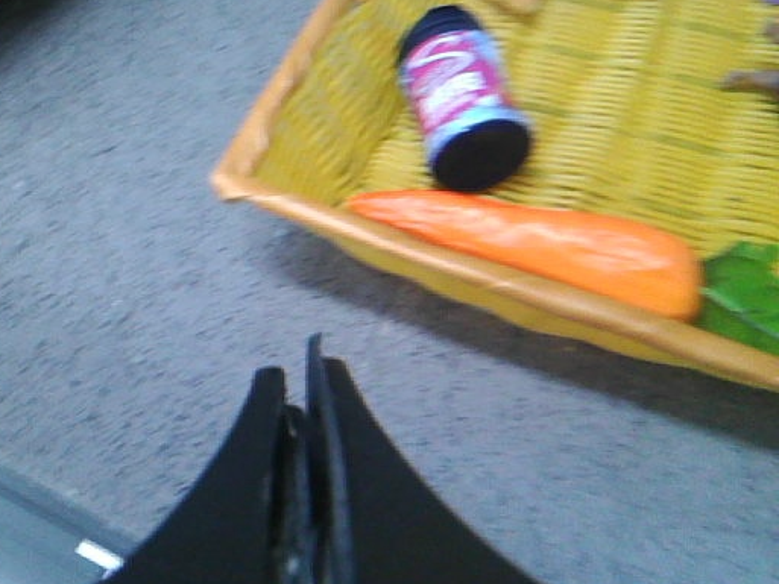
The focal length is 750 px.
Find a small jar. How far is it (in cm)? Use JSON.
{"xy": [462, 97], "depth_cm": 32.8}
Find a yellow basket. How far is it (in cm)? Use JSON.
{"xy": [309, 31], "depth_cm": 34.1}
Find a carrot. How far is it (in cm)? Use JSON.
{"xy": [529, 243], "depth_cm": 29.8}
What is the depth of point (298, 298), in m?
0.330
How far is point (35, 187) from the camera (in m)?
0.371
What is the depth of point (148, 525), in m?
0.273
